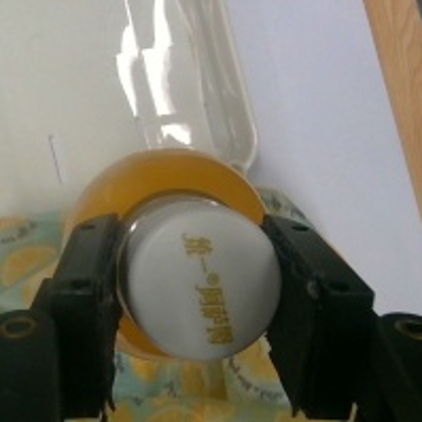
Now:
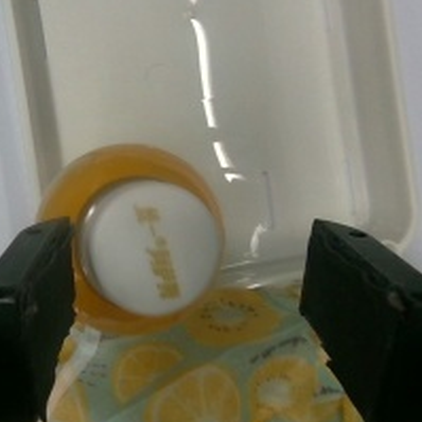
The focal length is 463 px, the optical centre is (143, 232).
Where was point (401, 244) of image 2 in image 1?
[247, 163]
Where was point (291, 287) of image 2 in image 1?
hidden
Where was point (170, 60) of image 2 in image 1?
[48, 31]
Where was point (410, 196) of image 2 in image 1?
[249, 124]
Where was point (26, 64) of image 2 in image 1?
out of view
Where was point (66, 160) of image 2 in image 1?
out of view
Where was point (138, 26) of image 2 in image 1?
[18, 5]
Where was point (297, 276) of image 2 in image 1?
hidden
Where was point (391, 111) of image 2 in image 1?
[228, 57]
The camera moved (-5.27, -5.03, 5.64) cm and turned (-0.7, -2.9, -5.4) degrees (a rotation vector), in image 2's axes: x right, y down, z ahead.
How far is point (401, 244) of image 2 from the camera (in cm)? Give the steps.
Same point in image 1: (247, 163)
Lens distortion: small
Without the rotation = (247, 163) rotated by (0.7, 2.9, 5.4) degrees = (279, 168)
Disparity in x = 279 - 401 = -122 px
Pixels from centre = 279 - 143 = 136 px
Depth = (focal length * move right - pixels from centre * move ahead) / disparity = (463 * (-5.27) - 136 * 5.64) / (-122) = (-2440.01 - 767.04) / (-122) = -3207.05 / (-122) = 26.3 cm
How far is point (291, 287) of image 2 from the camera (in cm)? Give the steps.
Same point in image 1: hidden, so can't triangulate
Depth by eye: about 24.1 cm
